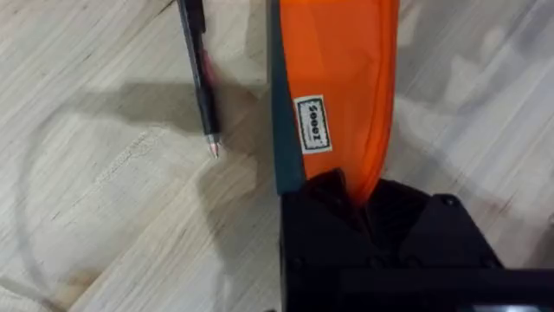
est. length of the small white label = 1.3 inches.
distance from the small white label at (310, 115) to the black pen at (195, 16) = 4.3 inches.
